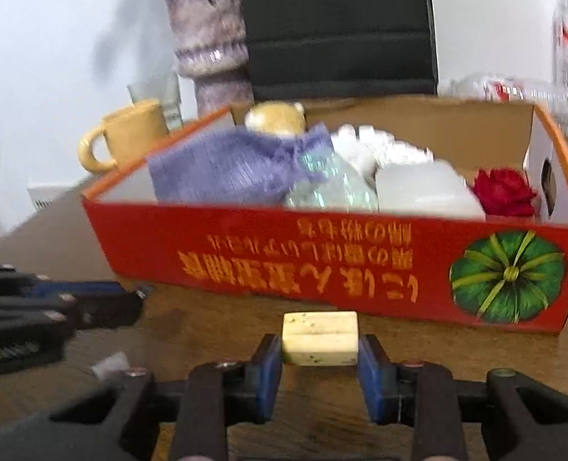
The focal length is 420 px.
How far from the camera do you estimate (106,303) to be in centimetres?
16.4

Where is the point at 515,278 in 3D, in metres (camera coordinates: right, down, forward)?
(0.110, 0.022, 0.177)

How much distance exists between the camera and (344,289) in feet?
0.742

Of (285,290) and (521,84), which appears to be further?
(521,84)

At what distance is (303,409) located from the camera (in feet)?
0.607

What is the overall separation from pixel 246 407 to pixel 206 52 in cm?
58.0

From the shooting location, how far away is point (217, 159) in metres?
0.265

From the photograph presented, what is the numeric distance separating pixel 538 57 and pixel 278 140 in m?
0.461

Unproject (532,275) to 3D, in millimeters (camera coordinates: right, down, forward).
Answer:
(117, 21, 172)

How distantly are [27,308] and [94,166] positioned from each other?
465mm

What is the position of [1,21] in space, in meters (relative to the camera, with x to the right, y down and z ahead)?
(-0.818, -0.597, 0.883)

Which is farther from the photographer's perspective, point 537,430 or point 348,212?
point 348,212

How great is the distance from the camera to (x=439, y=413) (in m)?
0.069

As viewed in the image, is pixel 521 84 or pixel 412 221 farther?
pixel 521 84

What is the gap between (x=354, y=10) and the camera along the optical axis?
470mm

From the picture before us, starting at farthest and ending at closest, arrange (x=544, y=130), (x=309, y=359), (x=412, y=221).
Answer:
(x=544, y=130) → (x=412, y=221) → (x=309, y=359)

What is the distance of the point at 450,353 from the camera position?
0.641 ft

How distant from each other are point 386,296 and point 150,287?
0.172 meters

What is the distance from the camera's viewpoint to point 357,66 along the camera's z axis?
1.652 ft

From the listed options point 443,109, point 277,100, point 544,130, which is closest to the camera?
point 544,130

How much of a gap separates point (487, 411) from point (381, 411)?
0.025 m

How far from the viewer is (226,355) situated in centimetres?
22.6

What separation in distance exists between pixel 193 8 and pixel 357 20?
24.1 cm
